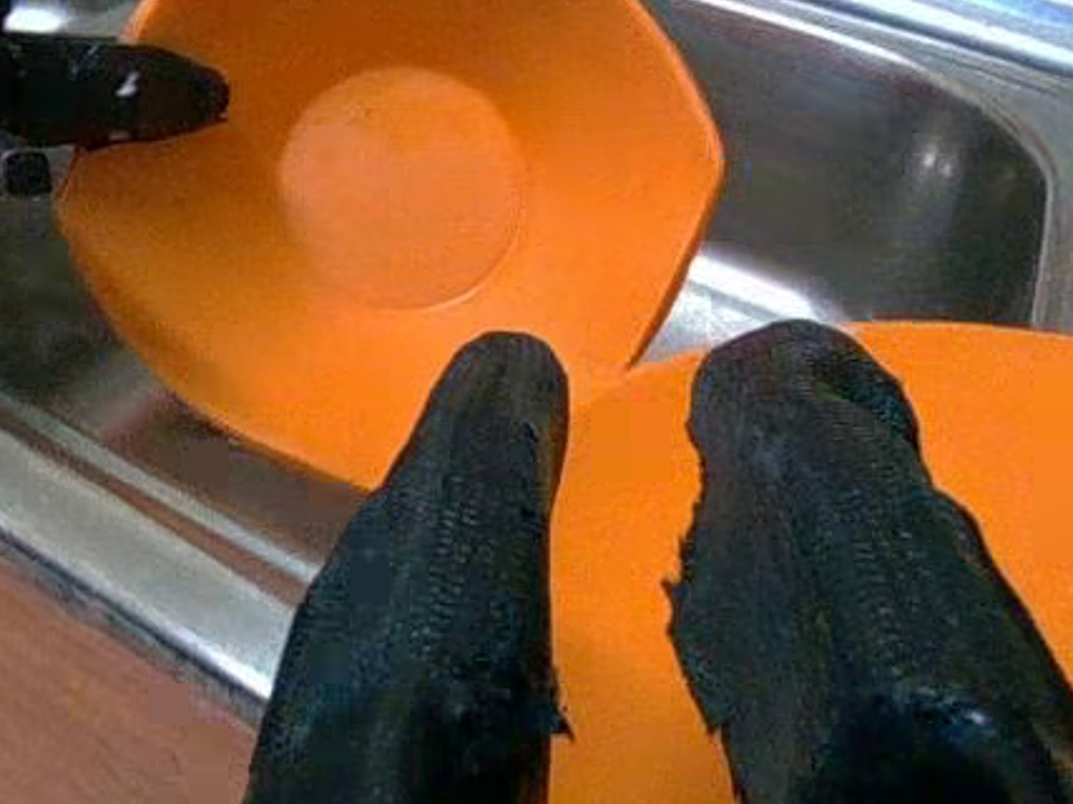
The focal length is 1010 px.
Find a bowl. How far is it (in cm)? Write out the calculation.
Location: (378, 182)
Endpoints: (232, 96), (665, 313)
Span in pixels = sqrt((665 - 232)**2 + (313 - 96)**2) = 484 px
Real span ~ 16.1 cm
Distance = focal length * real span / span in pixels = 1010 * 16.1 / 484 = 33.6 cm
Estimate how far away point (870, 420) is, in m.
0.08
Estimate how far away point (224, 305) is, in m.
0.33
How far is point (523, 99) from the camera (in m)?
0.35
